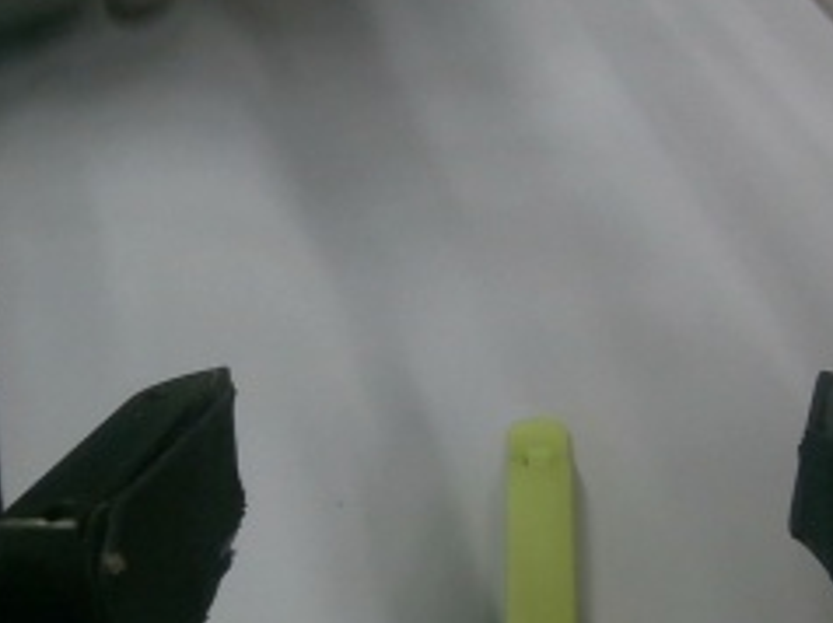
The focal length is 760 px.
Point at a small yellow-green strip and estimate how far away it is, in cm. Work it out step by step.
Pixel: (540, 593)
Opposite edges: (505, 593), (579, 593)
Apparent span = 579 - 505 = 74 px
True span ≈ 1.4 cm
Depth = focal length × true span / apparent span = 760 × 1.4 / 74 = 14.4 cm
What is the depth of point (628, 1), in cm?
22.7
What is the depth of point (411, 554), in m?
0.159
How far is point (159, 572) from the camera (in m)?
0.075
